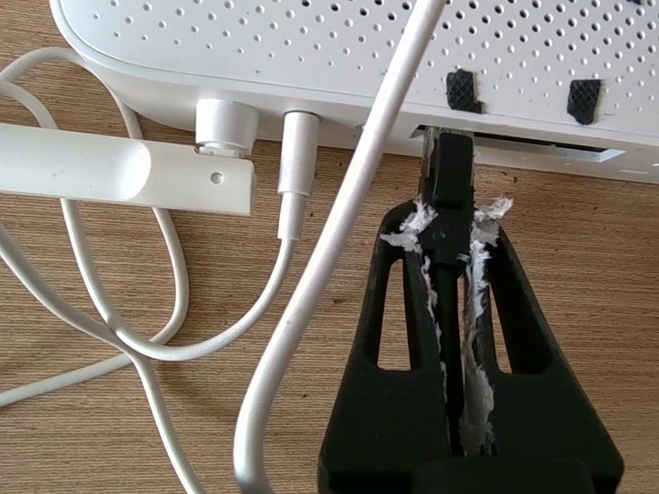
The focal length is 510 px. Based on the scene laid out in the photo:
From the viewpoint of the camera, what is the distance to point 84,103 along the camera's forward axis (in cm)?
15.1

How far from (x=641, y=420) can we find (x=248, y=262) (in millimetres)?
136

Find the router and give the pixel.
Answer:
(442, 26)

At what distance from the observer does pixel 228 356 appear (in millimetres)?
147

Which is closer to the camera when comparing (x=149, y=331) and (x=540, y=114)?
(x=540, y=114)

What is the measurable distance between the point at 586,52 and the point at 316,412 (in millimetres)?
123

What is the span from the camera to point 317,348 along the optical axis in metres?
0.15

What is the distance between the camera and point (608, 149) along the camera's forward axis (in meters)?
0.14

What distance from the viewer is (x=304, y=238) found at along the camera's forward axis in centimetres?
15.1

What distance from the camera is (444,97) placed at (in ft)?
0.39

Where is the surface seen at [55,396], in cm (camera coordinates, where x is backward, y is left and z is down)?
(-14.3, 7.2, 4.0)

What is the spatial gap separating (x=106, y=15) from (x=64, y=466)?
11.4 centimetres

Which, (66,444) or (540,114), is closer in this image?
(540,114)

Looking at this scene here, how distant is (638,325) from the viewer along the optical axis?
15.6 centimetres

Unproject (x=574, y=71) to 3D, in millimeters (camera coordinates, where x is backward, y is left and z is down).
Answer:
(-121, -63, -45)

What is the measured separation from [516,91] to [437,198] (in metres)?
0.04

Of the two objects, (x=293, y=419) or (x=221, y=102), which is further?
(x=293, y=419)

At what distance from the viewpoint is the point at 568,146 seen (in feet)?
0.46
